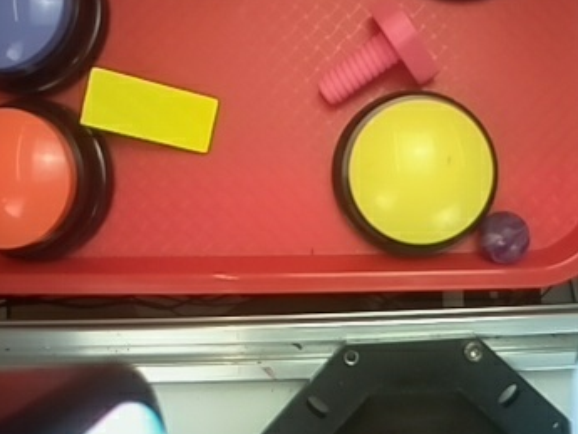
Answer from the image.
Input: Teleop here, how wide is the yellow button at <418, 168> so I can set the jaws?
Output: 8.0 cm
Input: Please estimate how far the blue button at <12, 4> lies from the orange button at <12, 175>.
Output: 8.4 cm
